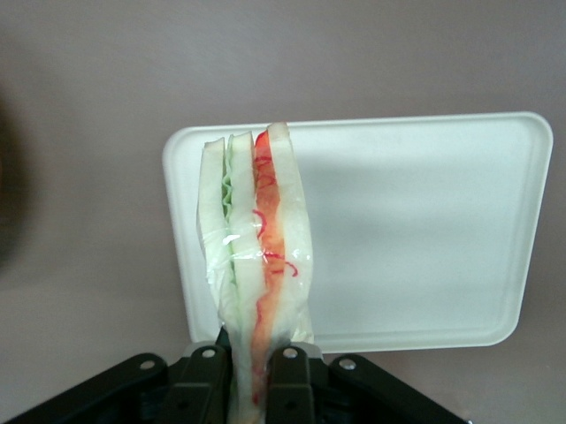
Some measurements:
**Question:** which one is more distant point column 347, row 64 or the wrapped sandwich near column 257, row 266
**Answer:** The more distant is point column 347, row 64.

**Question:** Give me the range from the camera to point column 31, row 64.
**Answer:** Point column 31, row 64 sits about 31.7 cm away.

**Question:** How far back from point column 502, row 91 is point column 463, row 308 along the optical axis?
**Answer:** Point column 463, row 308 sits 7.2 cm further back.

